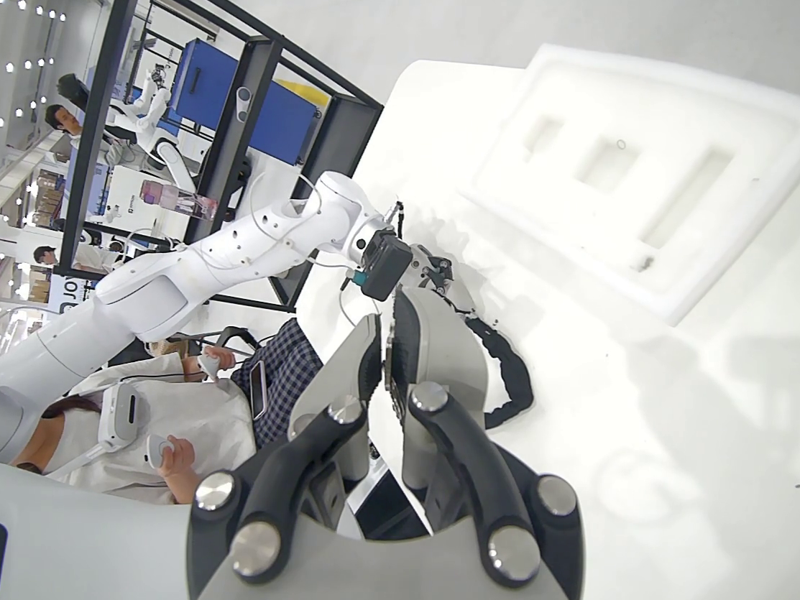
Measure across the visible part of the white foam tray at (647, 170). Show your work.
Physical span: about 20.5 cm
Edges: (578, 263), (699, 70)
Span in the image = sqrt((699 - 578)^2 + (263 - 70)^2) = 228 px
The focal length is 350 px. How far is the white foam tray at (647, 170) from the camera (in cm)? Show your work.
Depth = focal length * physical span / span in the image = 350 * 20.5 / 228 = 31.5 cm
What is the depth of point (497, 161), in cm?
43.6
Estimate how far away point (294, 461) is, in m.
0.07
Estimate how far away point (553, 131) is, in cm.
39.2
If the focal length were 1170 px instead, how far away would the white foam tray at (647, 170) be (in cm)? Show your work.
Depth = focal length * physical span / span in the image = 1170 * 20.5 / 228 = 105.2 cm
